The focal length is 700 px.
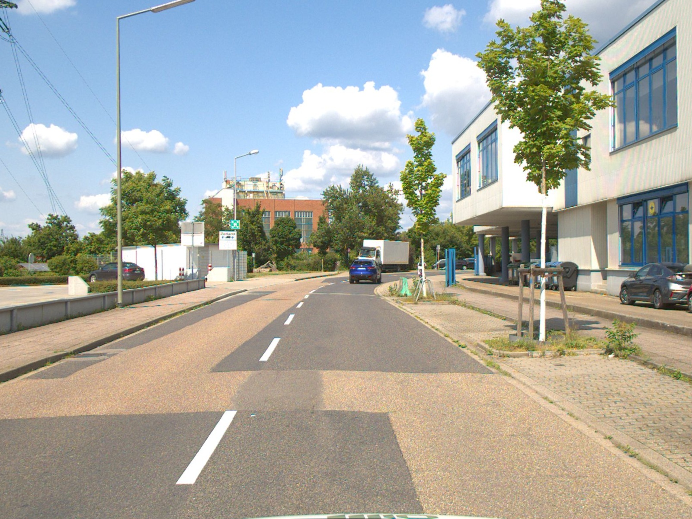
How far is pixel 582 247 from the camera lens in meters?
35.6

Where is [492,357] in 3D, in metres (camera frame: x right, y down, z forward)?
(2.29, 1.46, 10.93)

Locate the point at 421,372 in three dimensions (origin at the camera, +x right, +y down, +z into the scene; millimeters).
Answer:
(1009, 1446, 9411)

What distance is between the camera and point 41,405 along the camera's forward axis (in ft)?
24.1

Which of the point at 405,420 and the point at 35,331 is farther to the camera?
the point at 35,331

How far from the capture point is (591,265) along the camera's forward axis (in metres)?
34.2

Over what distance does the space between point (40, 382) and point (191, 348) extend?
3.35 meters

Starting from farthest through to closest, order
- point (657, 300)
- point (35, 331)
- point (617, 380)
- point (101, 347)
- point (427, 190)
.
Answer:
point (427, 190)
point (657, 300)
point (35, 331)
point (101, 347)
point (617, 380)

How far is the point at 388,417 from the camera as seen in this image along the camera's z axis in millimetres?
6721

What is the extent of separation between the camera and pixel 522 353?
442 inches

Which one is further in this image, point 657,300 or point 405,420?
point 657,300

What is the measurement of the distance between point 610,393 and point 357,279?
40467 millimetres

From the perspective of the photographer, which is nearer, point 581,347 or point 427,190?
point 581,347

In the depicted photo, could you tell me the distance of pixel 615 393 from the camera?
7838 millimetres

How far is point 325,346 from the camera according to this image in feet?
38.9

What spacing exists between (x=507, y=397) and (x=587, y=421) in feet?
3.56

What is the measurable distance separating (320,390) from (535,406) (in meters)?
2.30

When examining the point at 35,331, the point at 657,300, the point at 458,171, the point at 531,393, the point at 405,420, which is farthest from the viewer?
the point at 458,171

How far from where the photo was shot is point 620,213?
30.7m

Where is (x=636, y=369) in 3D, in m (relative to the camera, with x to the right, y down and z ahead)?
(3.99, 1.43, 9.59)

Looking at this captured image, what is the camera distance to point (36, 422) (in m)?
6.39

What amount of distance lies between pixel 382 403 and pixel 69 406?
322cm

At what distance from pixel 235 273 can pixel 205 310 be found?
90.1 ft
